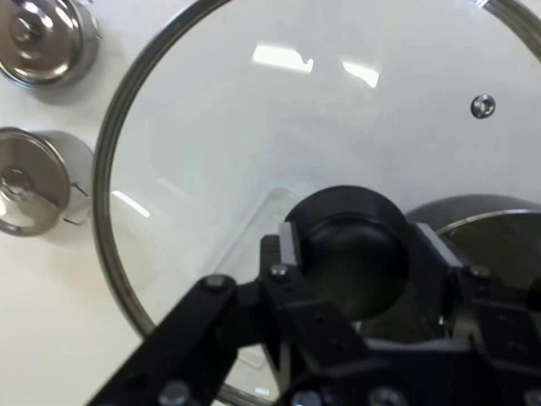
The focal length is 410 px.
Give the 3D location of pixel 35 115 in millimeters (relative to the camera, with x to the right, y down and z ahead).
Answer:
(-245, -91, 434)

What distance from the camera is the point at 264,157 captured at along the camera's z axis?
0.423 meters

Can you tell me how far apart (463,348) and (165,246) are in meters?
0.391

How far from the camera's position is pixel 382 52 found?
1.282 ft

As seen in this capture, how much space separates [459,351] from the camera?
0.096 meters

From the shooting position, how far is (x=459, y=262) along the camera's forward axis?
0.135 metres

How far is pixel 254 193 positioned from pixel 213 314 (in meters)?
0.330

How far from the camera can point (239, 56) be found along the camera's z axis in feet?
1.328

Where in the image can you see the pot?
(511, 242)

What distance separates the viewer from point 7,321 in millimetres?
491

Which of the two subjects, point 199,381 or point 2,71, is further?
point 2,71

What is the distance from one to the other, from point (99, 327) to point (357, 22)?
1.418 ft

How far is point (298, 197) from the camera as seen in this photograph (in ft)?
1.395

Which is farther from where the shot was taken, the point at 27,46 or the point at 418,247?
the point at 27,46

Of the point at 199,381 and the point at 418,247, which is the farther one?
the point at 418,247

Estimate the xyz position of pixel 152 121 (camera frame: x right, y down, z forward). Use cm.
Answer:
(-12.1, -8.4, 42.6)

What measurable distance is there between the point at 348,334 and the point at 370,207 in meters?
0.092

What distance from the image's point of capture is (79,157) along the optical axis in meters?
0.401
